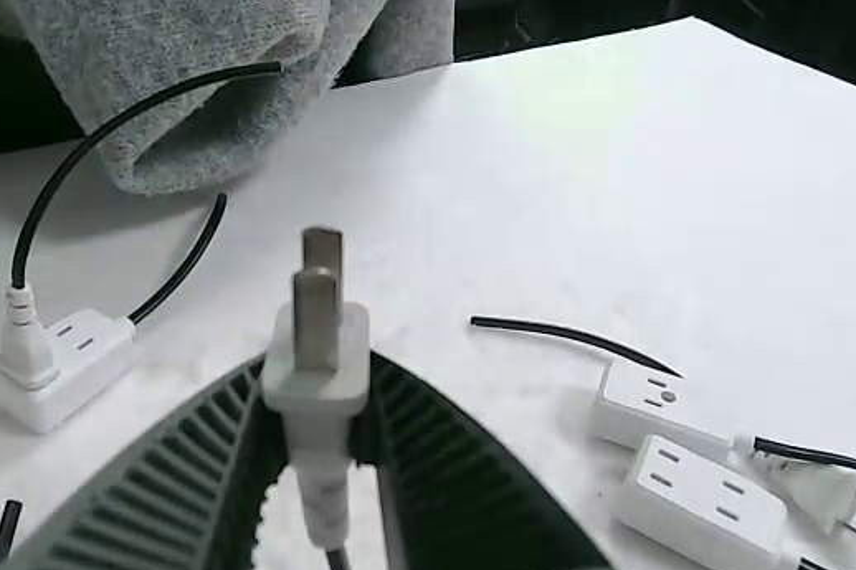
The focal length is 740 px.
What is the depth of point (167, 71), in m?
0.338
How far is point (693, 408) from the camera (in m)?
0.278
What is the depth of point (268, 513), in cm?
25.8
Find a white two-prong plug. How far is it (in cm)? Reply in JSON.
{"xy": [314, 351], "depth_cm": 11.5}
